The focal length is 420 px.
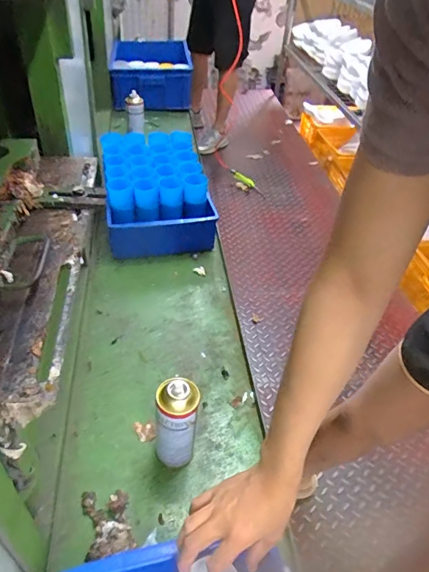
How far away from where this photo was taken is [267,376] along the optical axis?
1281 mm

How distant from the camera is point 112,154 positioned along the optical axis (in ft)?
3.57

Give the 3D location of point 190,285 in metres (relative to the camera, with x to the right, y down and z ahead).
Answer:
(-0.057, -0.001, 0.984)

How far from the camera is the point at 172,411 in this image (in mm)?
575

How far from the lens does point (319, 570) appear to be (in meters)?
0.91

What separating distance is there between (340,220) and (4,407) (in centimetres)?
35.0

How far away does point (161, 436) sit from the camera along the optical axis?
62.3 centimetres

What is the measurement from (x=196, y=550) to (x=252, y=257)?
4.338 ft

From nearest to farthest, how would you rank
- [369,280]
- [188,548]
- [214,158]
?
[369,280] < [188,548] < [214,158]

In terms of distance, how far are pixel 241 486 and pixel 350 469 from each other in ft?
2.42

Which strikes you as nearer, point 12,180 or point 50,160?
point 12,180

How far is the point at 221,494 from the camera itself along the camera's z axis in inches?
18.09

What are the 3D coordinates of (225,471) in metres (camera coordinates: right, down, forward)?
(0.017, 0.296, 0.666)

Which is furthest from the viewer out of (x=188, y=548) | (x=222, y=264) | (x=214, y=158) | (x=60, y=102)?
(x=214, y=158)

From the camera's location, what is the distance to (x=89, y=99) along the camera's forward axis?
1293 millimetres

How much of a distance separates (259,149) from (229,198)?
0.49m

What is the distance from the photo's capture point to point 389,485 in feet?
3.42

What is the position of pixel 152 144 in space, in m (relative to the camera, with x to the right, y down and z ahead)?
(-0.168, -0.385, 1.144)

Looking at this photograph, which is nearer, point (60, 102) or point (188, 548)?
point (188, 548)

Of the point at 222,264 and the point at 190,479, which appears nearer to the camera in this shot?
the point at 190,479

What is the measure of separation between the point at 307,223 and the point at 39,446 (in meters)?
1.52

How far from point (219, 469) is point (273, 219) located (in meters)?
1.38

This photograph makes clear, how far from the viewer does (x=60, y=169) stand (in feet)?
2.33
